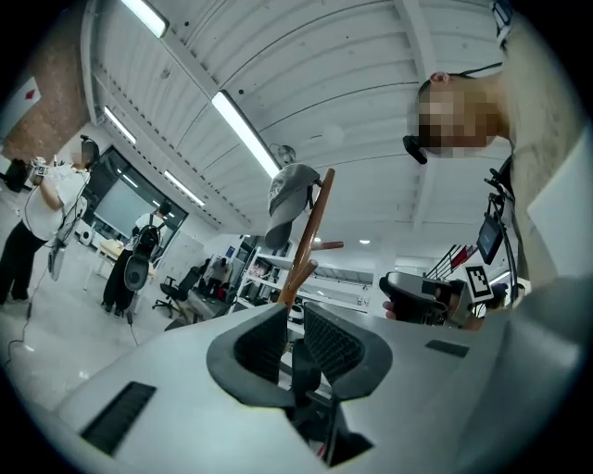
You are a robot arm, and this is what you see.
point-to-point distance the cap at column 289, row 190–pixel column 399, row 238 (feet) = 8.0
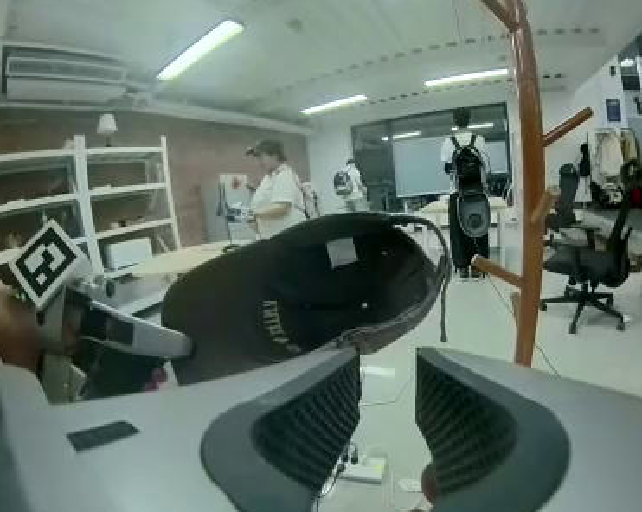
point-to-point distance pixel column 521, row 66–the stand at column 526, row 173 (feet) = 0.5
